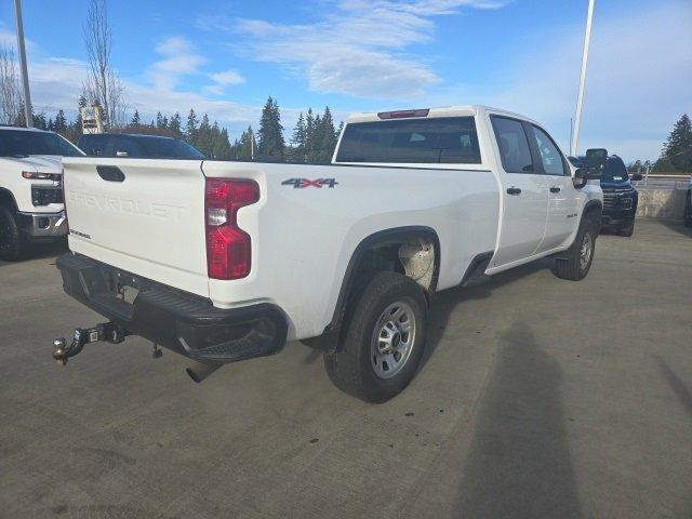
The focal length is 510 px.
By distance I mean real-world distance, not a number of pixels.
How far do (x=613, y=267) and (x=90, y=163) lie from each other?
732 centimetres

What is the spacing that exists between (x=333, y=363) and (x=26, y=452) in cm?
169

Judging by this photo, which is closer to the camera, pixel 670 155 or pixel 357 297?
pixel 357 297

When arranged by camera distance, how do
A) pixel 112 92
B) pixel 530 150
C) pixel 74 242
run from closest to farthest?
pixel 74 242 < pixel 530 150 < pixel 112 92

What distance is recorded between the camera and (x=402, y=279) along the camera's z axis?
3162mm

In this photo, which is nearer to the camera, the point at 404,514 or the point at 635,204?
the point at 404,514

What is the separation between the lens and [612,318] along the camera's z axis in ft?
16.7

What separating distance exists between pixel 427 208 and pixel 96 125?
47.9 ft

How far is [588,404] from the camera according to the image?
10.8 feet

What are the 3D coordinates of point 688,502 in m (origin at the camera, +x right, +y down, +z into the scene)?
(1.58, 1.12, 2.35)

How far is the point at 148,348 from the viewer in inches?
161

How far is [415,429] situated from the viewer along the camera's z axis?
296 cm

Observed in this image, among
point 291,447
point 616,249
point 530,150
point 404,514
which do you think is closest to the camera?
point 404,514

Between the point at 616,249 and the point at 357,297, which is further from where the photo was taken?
the point at 616,249

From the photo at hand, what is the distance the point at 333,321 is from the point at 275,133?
68.5 ft

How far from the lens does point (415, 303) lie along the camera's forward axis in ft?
10.9

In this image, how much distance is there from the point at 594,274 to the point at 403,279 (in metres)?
5.13

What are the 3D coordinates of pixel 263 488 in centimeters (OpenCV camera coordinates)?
(-39, 109, 243)

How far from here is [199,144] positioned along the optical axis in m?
65.8

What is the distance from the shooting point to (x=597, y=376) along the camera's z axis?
370 centimetres

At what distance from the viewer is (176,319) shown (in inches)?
93.0

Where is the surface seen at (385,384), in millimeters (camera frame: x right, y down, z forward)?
(246, 779, 3176)

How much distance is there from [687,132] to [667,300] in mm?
69739
